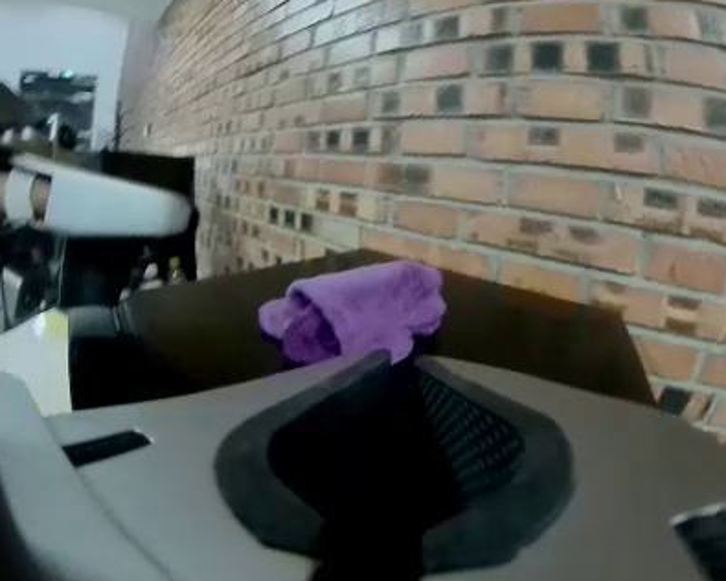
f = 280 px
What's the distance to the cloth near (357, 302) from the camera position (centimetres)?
17.5 centimetres.
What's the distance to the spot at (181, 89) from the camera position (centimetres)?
103.5 centimetres.
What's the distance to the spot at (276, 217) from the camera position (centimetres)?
66.9 centimetres.
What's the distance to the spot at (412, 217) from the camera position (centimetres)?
42.3 centimetres.
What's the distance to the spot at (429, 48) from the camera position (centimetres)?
31.1 centimetres.
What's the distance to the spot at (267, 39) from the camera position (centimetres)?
54.3 centimetres.
